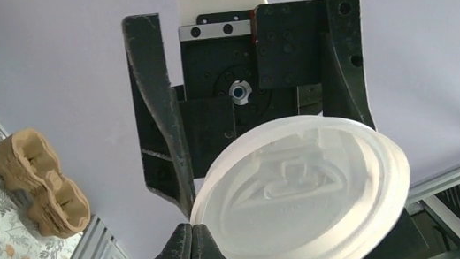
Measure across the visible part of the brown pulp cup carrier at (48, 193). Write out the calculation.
Actual size ≈ 21.1 cm
Endpoints: (6, 138), (78, 232)
Apparent size = √((78 - 6)² + (232 - 138)²) = 118 px
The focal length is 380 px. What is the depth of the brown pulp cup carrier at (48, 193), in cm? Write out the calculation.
Distance = focal length × actual size / apparent size = 380 × 21.1 / 118 = 67.9 cm
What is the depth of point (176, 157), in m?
0.184
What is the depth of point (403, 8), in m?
0.703
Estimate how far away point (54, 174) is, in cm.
72.5
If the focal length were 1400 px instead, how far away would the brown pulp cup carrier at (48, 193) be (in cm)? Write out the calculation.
Distance = focal length × actual size / apparent size = 1400 × 21.1 / 118 = 250.3 cm
